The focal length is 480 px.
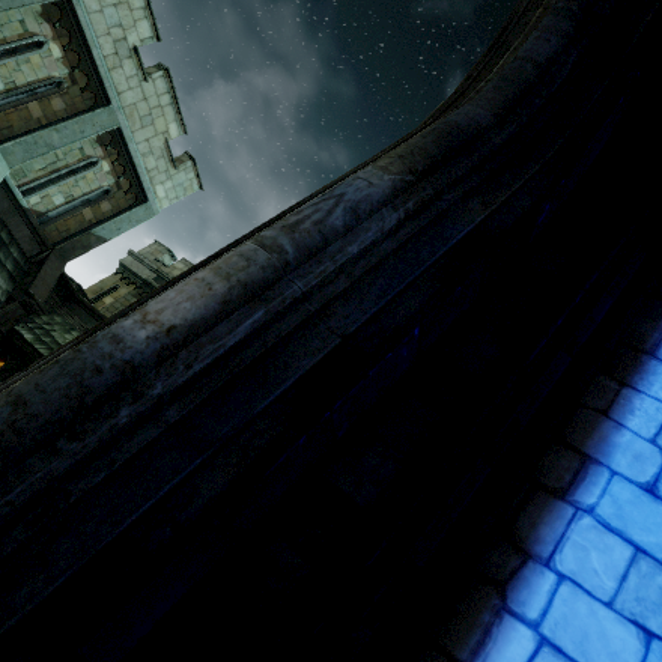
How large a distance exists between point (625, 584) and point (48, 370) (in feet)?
8.55

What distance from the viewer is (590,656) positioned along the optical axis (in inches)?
78.2

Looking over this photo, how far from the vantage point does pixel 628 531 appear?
7.73ft

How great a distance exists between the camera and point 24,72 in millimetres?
13525

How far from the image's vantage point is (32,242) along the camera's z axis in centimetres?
1549

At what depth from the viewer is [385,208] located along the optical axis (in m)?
1.56

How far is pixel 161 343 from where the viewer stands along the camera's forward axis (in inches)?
45.4

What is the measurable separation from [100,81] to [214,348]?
1649cm

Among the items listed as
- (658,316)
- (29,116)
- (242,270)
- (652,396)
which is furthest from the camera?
(29,116)

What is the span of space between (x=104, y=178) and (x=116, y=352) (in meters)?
17.2

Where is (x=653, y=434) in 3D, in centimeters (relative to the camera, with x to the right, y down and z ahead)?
(196, 63, 274)

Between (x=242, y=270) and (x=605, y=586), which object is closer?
(x=242, y=270)

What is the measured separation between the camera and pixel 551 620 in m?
2.11

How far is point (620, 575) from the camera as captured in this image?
87.4 inches

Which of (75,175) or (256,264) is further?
(75,175)

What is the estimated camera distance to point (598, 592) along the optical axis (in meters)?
2.18

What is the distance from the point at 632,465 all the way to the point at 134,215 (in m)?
17.6

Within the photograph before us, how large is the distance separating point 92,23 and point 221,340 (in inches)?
640

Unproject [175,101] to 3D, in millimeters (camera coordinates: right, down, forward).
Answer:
(-4959, -7371, 16584)

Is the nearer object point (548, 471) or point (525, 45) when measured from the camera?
point (525, 45)

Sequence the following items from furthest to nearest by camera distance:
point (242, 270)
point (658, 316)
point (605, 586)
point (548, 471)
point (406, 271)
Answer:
point (658, 316) > point (548, 471) > point (605, 586) > point (406, 271) > point (242, 270)

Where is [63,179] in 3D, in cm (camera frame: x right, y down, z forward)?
(-788, -445, 1537)

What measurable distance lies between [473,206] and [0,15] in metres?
15.4
